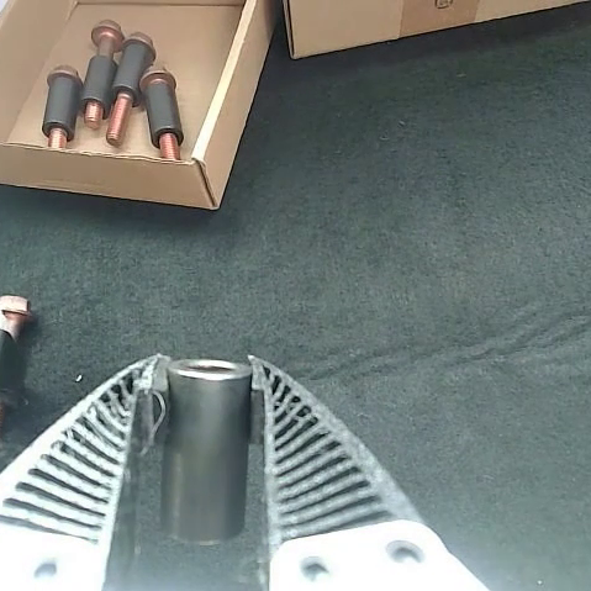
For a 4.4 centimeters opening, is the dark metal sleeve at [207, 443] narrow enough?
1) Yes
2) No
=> 1
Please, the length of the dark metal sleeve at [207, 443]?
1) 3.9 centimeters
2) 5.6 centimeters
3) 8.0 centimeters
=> 1
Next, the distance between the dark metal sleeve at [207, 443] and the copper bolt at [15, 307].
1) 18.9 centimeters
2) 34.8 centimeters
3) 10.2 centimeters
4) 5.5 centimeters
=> 1
